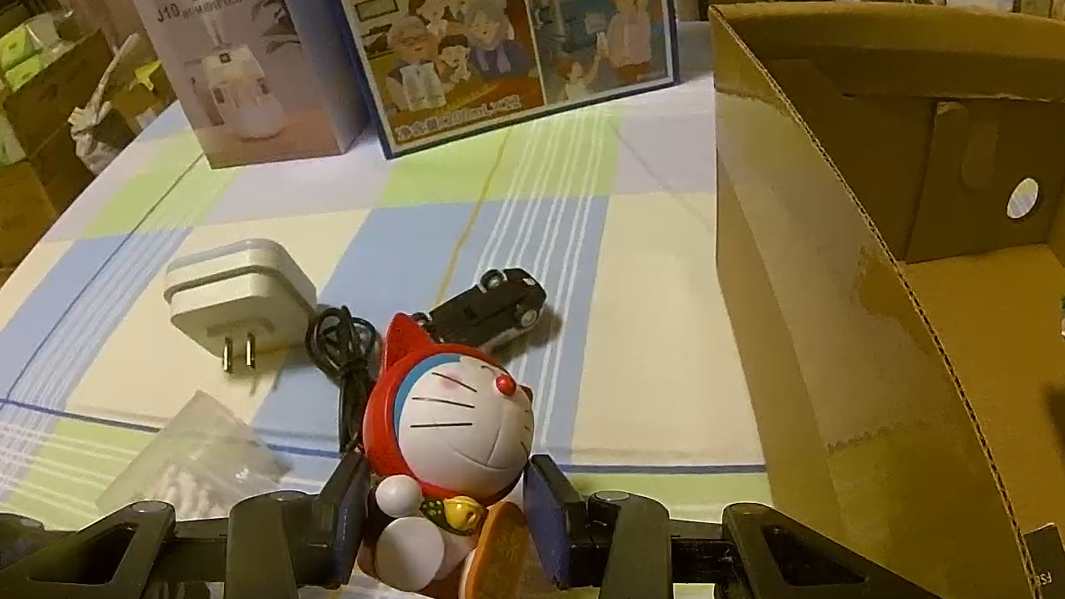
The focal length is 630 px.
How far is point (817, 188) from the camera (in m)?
0.12
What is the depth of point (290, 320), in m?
0.29
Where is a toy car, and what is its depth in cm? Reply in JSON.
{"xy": [506, 301], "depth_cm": 26.5}
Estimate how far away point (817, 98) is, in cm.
20.0
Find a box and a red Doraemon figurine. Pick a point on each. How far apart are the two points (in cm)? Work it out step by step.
Box: pixel (236, 10), depth ≈ 37.3 cm
Red Doraemon figurine: pixel (445, 413), depth ≈ 13.1 cm
Offset in the image plane ≈ 26.9 cm
Depth offset = 37.3 - 13.1 = 24.2 cm
Total distance = √(offset in the image plane² + depth offset²) = √(26.9² + 24.2²) = 36.2 cm
